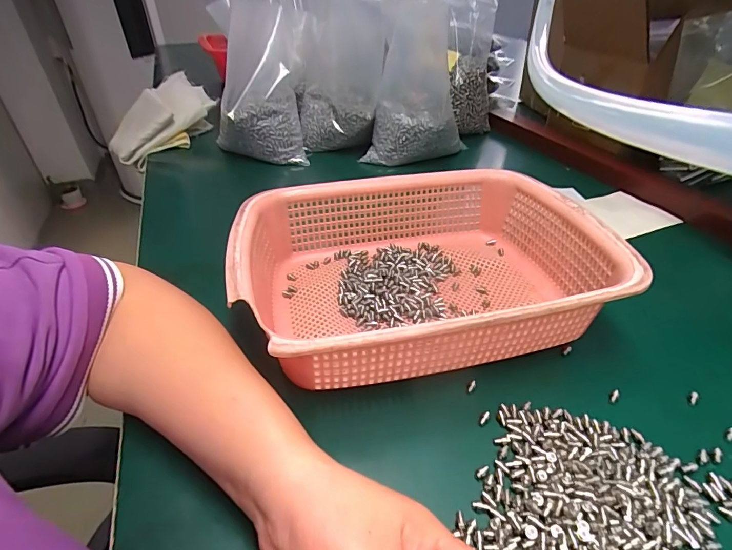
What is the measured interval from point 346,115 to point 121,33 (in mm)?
1837

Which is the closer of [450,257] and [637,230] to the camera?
[450,257]

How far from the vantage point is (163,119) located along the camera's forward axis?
2.239 ft

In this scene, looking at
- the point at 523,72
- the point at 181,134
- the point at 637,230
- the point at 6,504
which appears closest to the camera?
the point at 6,504

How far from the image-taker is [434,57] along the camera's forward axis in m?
0.613

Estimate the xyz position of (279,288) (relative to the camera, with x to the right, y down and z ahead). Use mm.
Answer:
(-81, 12, 380)

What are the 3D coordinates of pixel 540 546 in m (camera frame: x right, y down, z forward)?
(0.091, 0.142, 0.213)

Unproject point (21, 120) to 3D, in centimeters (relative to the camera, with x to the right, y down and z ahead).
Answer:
(-168.9, -75.8, 200.4)

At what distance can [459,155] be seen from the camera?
67.5cm

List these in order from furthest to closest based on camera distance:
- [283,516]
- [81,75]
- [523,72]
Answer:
[81,75]
[523,72]
[283,516]

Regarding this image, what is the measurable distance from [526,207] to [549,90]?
523mm

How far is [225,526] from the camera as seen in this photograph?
22.5 cm

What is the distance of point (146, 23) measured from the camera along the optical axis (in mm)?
1902

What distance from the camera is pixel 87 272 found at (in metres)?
0.267

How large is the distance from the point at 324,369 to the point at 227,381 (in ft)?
0.199

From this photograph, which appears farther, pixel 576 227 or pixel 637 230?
pixel 637 230

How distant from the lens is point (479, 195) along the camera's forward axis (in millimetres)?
436

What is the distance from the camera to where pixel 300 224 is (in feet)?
1.354

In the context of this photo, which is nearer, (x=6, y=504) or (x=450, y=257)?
(x=6, y=504)

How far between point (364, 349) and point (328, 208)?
196 millimetres

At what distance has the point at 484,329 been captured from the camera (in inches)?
10.67

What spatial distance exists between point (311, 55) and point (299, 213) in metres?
0.436

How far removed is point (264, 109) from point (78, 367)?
47.7 centimetres
